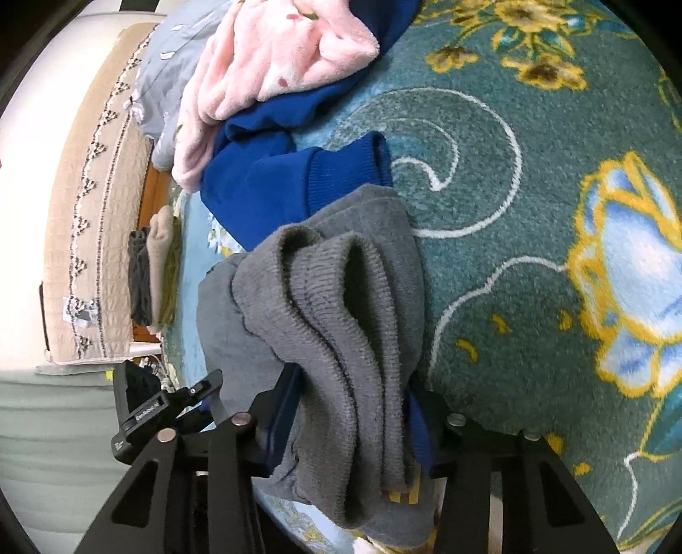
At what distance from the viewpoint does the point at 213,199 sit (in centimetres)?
29.4

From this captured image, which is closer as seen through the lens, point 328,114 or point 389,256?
point 389,256

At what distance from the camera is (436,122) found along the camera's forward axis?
0.359 ft

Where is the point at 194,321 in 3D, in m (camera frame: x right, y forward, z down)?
(-0.304, 0.466, 0.046)

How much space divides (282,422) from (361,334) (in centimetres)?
4.3

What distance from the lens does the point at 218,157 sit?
0.821 feet

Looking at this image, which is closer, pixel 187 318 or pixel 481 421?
pixel 481 421

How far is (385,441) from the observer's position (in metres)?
0.10

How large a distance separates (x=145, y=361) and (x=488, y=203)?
1250 mm

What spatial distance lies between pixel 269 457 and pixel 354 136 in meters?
0.18

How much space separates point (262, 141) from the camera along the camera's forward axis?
0.690 feet

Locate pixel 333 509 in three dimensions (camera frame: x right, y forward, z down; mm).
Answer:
(-6, 96, 100)

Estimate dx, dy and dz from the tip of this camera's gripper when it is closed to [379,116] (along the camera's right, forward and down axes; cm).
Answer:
(2.0, 0.7, -15.2)

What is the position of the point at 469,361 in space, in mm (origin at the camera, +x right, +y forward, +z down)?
(55, 104, 27)

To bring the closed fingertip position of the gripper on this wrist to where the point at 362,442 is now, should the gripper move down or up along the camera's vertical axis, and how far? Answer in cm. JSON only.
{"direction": "down", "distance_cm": 2.5}

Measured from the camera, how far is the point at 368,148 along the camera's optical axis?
12.4 cm

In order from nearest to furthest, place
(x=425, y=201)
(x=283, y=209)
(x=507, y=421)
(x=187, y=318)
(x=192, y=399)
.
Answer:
1. (x=507, y=421)
2. (x=425, y=201)
3. (x=283, y=209)
4. (x=192, y=399)
5. (x=187, y=318)

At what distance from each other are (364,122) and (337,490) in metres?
0.21

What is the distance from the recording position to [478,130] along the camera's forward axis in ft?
0.31

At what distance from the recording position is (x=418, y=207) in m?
0.12

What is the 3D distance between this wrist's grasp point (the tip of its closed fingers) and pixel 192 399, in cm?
16.2

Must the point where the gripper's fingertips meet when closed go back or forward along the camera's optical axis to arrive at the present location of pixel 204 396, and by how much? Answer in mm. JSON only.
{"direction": "forward", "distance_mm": 74}

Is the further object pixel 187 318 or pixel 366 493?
pixel 187 318

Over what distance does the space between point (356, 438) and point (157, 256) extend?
26.21 inches

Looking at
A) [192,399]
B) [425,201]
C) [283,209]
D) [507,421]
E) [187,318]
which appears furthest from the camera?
[187,318]

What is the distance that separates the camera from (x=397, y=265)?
4.49 inches

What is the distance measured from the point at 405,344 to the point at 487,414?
0.165 feet
